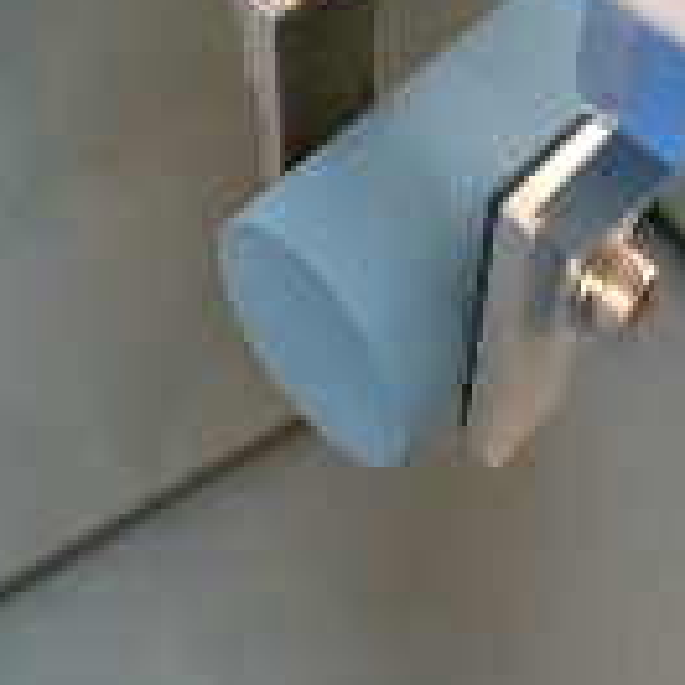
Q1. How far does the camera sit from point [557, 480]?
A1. 25.5 centimetres.

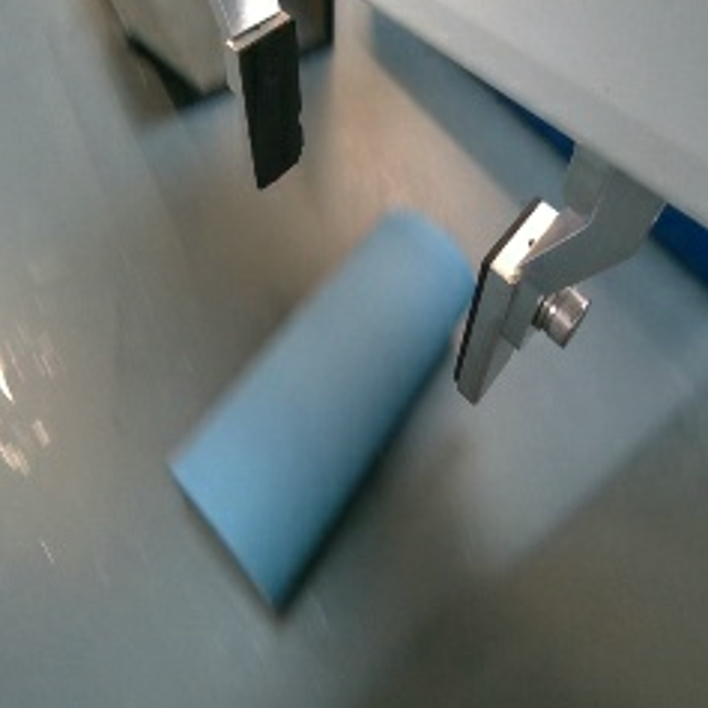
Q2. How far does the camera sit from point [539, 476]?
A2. 15.3 centimetres.

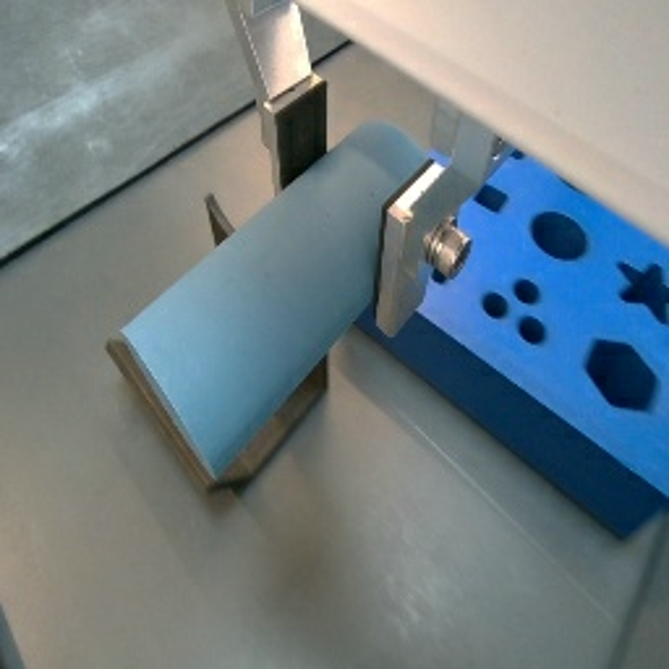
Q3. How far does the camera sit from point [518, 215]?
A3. 32.3 centimetres.

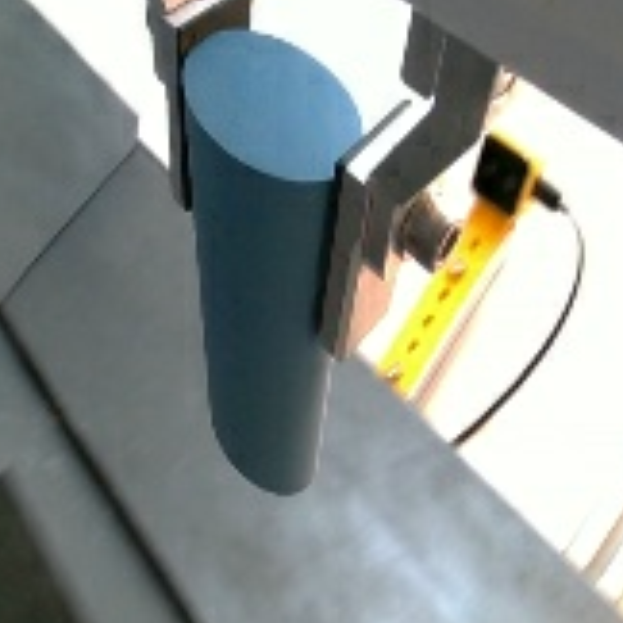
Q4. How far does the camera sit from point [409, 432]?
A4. 41.5 centimetres.

